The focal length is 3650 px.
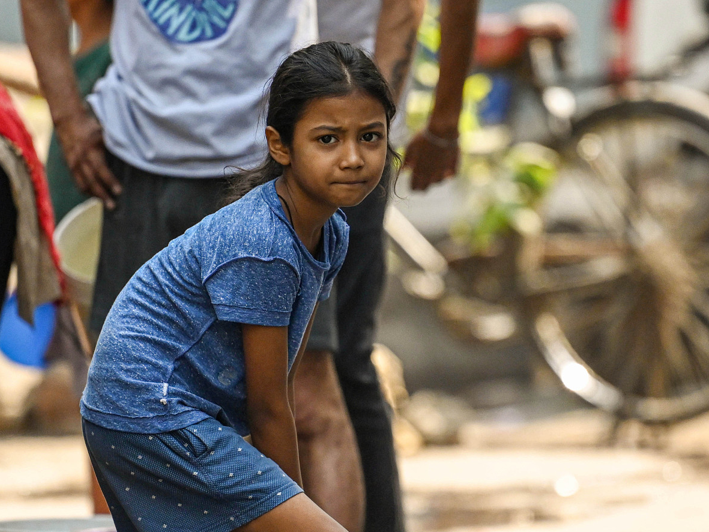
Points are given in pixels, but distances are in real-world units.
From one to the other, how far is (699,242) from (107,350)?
9.87 m

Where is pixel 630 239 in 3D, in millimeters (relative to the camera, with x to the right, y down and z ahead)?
(1139, -110, 15035)

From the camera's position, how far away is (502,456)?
15.2 m

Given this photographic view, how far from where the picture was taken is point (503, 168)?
15.5m

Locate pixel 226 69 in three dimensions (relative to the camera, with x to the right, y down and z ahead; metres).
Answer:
(-0.25, -0.38, 7.08)

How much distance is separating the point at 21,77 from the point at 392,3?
25.0ft

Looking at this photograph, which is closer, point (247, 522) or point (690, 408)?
point (247, 522)

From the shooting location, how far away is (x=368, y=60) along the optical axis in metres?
5.43

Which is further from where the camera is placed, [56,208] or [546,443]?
[546,443]

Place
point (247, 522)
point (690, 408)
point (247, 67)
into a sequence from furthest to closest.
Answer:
point (690, 408) > point (247, 67) > point (247, 522)

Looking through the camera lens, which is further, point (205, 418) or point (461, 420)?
point (461, 420)

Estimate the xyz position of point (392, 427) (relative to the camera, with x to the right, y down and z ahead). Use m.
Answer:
(0.08, 0.36, 8.17)

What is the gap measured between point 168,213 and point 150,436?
1.90m

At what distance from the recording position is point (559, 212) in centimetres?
1786

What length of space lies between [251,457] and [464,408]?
1180cm

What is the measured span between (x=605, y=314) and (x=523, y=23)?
1.30m

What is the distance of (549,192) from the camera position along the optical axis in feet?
50.7

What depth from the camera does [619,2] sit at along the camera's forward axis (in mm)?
18027

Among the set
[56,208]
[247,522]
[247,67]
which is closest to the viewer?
[247,522]

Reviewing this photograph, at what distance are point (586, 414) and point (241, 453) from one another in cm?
1234

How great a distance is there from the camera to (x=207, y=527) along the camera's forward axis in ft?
17.4

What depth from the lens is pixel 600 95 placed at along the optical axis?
1743 cm

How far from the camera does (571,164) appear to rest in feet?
49.7
